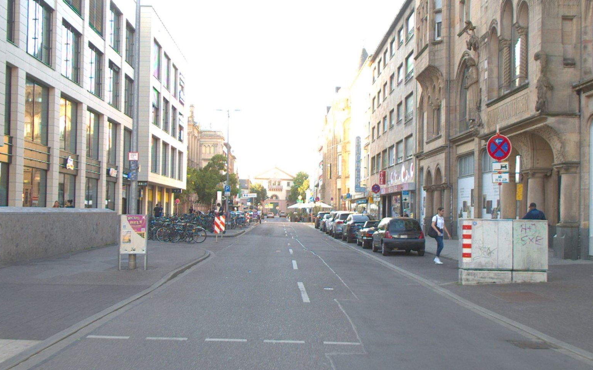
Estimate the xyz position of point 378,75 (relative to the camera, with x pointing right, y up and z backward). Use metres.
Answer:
(8.14, 10.43, -61.85)

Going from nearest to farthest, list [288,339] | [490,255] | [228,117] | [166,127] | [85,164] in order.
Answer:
1. [288,339]
2. [490,255]
3. [85,164]
4. [228,117]
5. [166,127]

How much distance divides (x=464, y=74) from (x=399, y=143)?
16364mm

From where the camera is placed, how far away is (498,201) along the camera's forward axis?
91.4 feet

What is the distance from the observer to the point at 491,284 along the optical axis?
1415 cm

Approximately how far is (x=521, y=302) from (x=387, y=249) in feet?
38.0

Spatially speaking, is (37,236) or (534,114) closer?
(37,236)

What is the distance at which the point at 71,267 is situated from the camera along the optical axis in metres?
15.7

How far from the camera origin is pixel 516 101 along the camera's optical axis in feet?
71.7

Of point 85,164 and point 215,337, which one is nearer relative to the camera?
point 215,337

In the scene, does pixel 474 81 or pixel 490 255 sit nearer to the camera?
pixel 490 255

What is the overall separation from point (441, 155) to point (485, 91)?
32.7 ft

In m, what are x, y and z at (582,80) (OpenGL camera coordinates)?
(9.03, 3.16, -19.91)

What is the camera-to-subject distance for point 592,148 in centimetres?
1953

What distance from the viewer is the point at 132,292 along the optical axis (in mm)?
12081

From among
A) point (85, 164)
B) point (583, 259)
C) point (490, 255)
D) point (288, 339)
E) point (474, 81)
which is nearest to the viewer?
point (288, 339)

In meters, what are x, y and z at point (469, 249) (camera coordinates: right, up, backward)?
(3.91, -1.40, -14.12)

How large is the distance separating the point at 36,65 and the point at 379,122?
3486cm

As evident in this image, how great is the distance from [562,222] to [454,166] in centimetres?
1419

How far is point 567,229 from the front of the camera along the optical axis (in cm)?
1990

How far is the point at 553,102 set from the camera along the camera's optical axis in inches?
785

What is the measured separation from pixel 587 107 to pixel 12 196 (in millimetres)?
26056

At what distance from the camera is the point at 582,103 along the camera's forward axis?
19.9m
